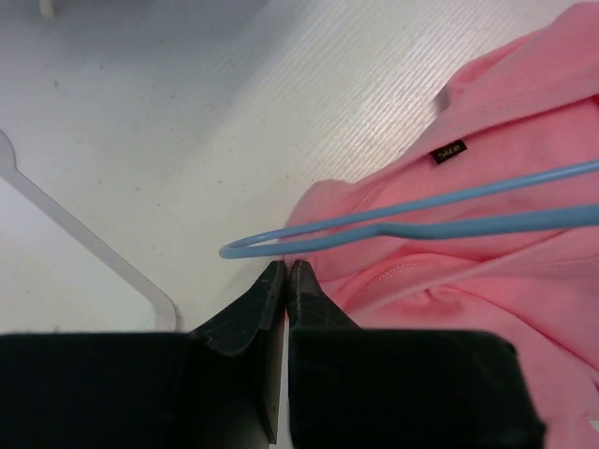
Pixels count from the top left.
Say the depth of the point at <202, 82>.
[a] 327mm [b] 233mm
b
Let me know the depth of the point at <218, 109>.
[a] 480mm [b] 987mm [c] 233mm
c
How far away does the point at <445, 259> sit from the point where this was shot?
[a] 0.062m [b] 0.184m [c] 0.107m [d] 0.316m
b
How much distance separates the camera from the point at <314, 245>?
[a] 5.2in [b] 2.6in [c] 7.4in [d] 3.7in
c
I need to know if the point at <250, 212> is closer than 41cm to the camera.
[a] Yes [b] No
a
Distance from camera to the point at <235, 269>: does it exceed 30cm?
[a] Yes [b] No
b
